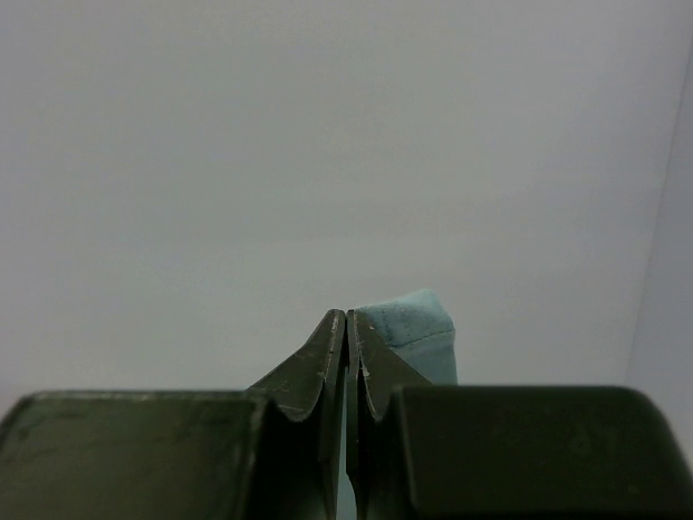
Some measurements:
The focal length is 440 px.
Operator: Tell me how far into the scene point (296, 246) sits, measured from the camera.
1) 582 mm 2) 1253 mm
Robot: 1
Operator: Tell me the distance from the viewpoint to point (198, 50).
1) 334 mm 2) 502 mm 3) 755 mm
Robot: 2
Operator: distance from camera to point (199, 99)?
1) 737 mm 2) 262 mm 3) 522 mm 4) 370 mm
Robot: 3
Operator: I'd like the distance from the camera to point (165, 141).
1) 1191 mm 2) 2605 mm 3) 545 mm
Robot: 3
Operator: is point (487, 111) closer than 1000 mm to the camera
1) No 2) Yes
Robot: 2
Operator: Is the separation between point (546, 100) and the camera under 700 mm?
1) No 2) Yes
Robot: 2
